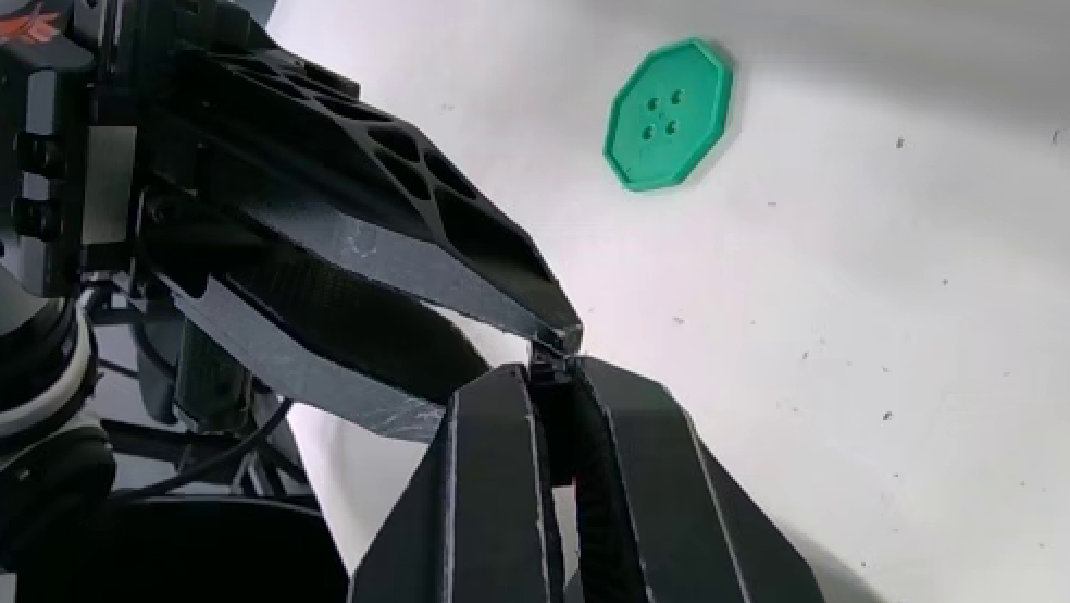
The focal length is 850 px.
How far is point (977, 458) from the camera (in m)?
0.166
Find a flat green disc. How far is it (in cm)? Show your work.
Location: (666, 116)
Edges: (618, 175), (719, 55)
Span in the image = √((719 - 618)² + (175 - 55)²) = 157 px
True span ≈ 4.6 cm
Depth = focal length · true span / span in the image = 850 · 4.6 / 157 = 24.9 cm
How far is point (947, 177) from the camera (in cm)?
18.5
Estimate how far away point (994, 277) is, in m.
0.171
